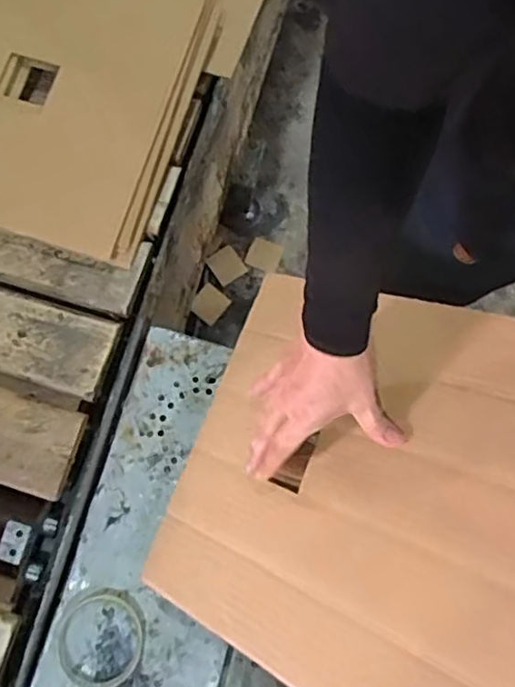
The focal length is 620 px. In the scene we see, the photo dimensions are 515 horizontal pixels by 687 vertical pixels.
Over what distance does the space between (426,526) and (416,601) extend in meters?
0.056

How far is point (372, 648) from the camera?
0.531 metres

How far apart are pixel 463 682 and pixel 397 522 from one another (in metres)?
0.115

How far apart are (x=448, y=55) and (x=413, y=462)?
349 mm

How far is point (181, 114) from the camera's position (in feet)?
2.360

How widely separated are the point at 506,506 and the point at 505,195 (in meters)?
0.254

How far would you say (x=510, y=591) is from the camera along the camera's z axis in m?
0.500

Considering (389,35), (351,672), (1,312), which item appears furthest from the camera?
(1,312)

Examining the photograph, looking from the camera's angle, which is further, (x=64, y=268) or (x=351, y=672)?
(x=64, y=268)

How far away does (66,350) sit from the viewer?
0.677 m

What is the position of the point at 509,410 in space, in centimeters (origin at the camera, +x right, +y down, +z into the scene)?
(20.6, 5.0, 53.6)

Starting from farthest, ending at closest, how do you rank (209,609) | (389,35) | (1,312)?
(1,312), (209,609), (389,35)

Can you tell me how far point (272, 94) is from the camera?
140.5 cm

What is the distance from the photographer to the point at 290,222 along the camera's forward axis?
135.9 centimetres

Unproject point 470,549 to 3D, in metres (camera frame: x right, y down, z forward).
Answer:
(0.164, 0.156, 0.521)

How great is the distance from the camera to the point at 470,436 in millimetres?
544

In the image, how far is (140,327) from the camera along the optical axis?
733mm

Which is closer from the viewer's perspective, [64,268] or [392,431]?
[392,431]

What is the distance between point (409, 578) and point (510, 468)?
4.69 inches

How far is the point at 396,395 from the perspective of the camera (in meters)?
0.598

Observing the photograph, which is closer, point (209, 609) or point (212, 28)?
point (209, 609)

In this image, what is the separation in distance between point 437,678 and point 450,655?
0.019 metres

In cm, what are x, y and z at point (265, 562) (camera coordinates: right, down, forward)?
(0.5, 19.0, 58.7)
